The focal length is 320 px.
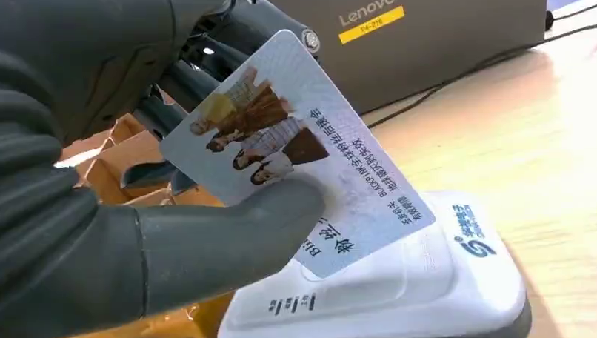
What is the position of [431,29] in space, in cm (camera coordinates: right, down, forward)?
(14.4, -15.2, 34.8)

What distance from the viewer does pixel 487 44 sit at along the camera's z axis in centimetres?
35.7

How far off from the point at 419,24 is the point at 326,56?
10.5cm

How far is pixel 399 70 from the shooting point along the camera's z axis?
380mm

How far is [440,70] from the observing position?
0.38 metres

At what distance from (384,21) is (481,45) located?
0.12 metres

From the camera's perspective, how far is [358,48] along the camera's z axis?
1.193ft

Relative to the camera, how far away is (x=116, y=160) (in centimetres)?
24.3

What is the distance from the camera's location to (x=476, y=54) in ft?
1.20

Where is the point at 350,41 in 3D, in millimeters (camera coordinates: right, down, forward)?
(58, -141, 359)

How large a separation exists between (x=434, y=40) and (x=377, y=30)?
66mm

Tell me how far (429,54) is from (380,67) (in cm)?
5.6

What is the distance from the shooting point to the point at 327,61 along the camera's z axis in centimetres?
37.3

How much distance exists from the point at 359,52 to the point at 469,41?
122 millimetres

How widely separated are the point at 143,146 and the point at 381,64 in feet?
0.90

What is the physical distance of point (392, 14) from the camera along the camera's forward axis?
340mm

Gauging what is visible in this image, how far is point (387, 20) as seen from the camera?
0.34m

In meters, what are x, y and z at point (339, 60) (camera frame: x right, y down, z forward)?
(0.048, -0.125, 0.372)
